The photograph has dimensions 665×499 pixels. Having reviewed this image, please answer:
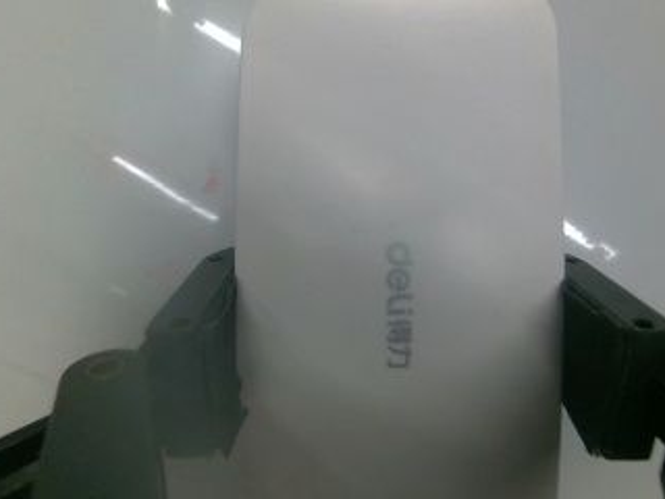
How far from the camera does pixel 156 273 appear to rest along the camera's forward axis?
0.12 m

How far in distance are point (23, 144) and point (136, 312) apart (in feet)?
0.17

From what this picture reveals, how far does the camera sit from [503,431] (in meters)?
0.08

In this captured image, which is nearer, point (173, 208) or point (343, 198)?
point (343, 198)

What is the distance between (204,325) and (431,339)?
37 millimetres

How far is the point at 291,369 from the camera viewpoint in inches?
3.14

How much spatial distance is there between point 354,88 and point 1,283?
10.4 cm

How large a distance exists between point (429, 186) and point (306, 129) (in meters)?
0.02

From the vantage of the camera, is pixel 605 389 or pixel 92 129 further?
pixel 92 129

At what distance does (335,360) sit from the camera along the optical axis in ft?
0.26

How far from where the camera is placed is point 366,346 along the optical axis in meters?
0.08

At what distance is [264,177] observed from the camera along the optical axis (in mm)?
81

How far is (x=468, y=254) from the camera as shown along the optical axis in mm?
77

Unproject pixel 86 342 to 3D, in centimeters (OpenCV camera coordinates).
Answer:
(-6.3, 2.4, 11.7)

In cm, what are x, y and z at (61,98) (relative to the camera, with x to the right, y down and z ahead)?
(-7.0, -3.9, 11.8)

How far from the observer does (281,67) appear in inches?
3.22

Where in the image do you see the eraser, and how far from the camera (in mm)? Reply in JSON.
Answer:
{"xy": [402, 258], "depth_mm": 77}

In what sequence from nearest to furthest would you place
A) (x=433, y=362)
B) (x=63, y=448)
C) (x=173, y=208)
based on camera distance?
(x=63, y=448)
(x=433, y=362)
(x=173, y=208)
